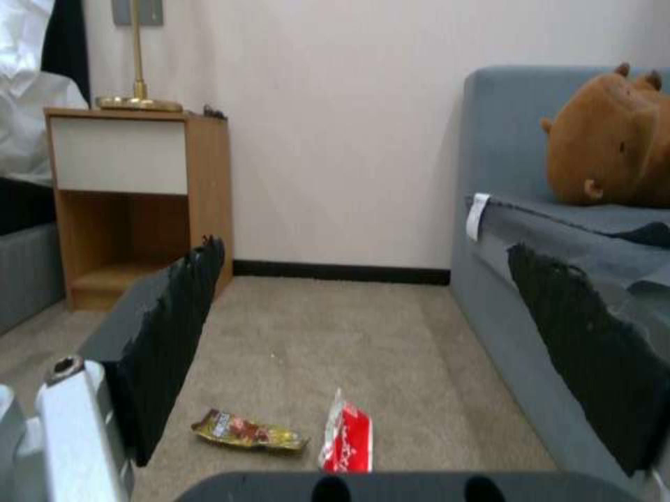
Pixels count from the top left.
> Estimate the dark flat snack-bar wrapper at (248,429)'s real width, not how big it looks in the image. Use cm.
4.7 centimeters
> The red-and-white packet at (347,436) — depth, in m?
0.599 meters
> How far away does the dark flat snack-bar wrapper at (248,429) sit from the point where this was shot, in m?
0.626 meters
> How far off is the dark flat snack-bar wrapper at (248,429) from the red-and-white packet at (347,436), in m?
0.183 meters
